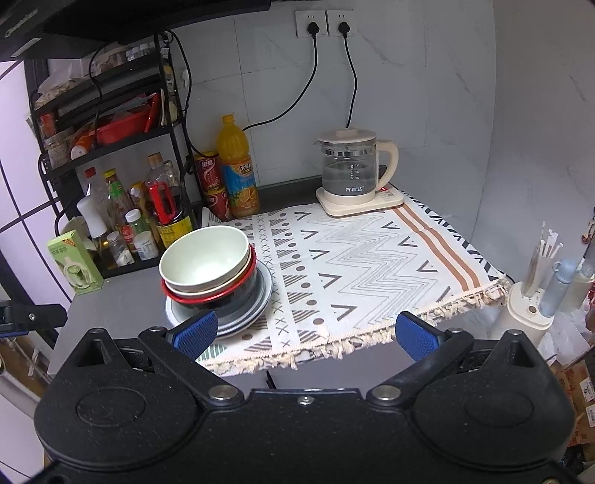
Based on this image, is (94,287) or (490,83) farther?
(490,83)

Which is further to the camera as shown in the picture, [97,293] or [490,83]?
[490,83]

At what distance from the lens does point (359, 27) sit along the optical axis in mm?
585

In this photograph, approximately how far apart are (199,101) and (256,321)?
1.840ft

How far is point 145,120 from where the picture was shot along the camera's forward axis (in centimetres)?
47.0

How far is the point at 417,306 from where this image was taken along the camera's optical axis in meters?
0.44

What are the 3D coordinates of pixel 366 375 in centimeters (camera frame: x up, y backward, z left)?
(-27.1, -52.5, -12.9)

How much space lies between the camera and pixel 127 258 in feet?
1.95

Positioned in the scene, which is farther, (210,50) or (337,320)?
(210,50)

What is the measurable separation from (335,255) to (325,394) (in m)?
0.52

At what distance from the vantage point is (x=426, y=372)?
64 millimetres

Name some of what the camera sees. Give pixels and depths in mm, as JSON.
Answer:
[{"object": "green bowl", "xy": [203, 257], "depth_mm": 464}, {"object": "plates", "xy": [257, 302], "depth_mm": 427}]

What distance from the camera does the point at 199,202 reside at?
0.72 metres

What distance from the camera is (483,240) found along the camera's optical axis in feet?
3.69

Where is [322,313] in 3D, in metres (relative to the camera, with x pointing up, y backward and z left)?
(-0.113, -0.453, -0.029)

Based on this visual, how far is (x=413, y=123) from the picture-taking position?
79.9 centimetres

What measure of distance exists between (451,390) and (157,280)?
2.097 ft

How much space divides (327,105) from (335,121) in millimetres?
54
